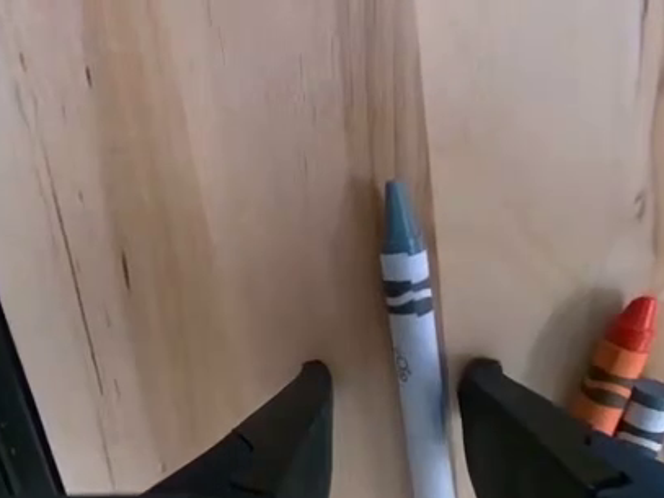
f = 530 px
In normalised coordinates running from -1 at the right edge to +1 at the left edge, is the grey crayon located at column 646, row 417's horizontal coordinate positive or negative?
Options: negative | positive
negative

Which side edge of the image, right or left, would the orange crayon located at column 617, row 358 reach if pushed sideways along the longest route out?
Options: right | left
left

